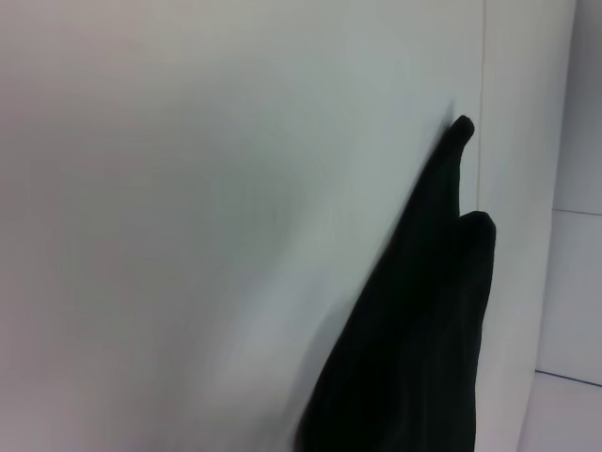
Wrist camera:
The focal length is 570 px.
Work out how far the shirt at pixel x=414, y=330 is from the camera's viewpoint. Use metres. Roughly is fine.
0.24 metres

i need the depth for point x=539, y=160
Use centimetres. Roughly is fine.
71 centimetres

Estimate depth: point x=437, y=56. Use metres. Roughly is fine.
0.28 metres

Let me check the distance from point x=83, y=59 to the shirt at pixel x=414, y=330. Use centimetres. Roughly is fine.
19 centimetres

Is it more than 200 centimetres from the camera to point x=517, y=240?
No

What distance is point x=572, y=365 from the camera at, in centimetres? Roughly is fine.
117 centimetres

